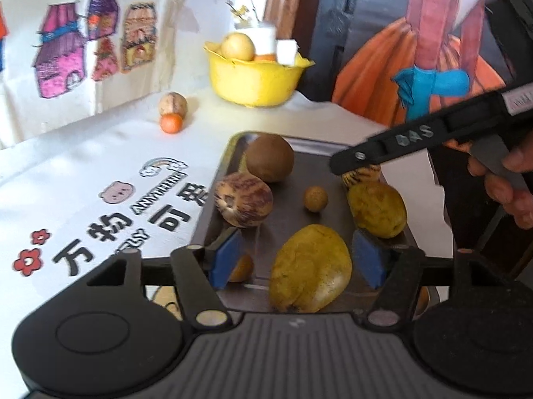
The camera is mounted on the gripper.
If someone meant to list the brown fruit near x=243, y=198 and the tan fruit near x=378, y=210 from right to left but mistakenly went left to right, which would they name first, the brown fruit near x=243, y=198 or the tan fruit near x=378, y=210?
The brown fruit
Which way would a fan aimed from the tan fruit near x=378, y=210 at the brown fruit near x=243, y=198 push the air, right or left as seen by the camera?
Left
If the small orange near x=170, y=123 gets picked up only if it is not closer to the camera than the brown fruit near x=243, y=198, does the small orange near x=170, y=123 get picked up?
Yes
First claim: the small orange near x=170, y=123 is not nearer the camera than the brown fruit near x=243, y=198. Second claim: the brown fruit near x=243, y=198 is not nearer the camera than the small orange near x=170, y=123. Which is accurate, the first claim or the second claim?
The first claim
